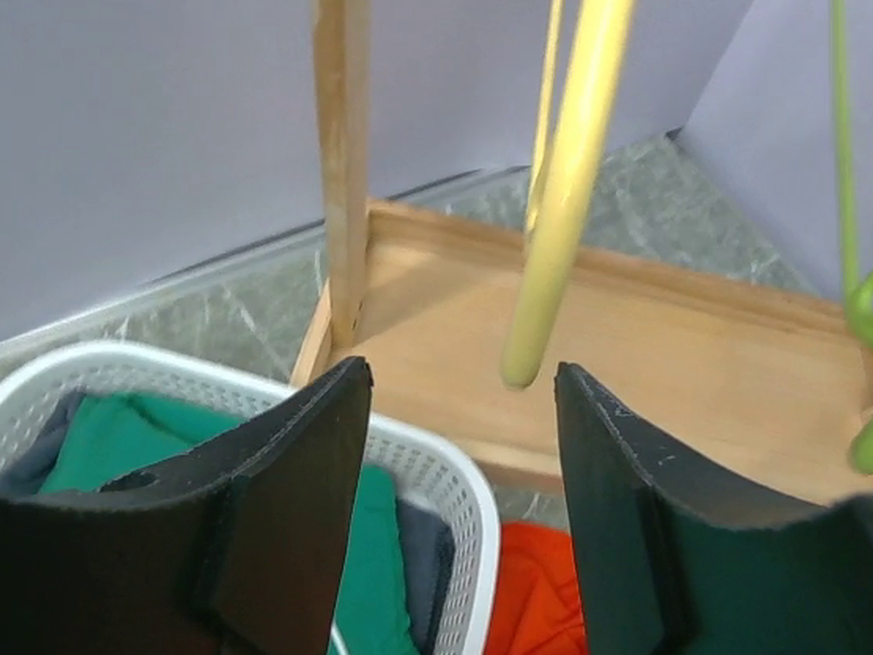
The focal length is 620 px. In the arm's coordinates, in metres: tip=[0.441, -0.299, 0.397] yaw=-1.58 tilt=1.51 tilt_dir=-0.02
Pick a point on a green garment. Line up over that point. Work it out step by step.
Green garment: pixel (120, 435)
Where the gripper would land: (393, 611)
Error right in the picture ≈ -0.198 m
Error up in the picture ≈ 0.098 m
Picture right, in the arm's axes = (cos(yaw), sin(yaw)) = (cos(-1.58), sin(-1.58)) = (-0.009, -1.000)
Picture up, in the arm's axes = (-sin(yaw), cos(yaw)) = (1.000, -0.009)
Move = error right × picture right + error up × picture up = -0.198 × (-0.009, -1.000) + 0.098 × (1.000, -0.009) = (0.100, 0.197) m
Target = tip + move = (0.441, -0.299) + (0.100, 0.197) = (0.541, -0.102) m
Distance to move = √(0.100² + 0.197²) = 0.221 m
Lined up before the move (within 0.02 m)? 0.221 ≥ 0.02, so no
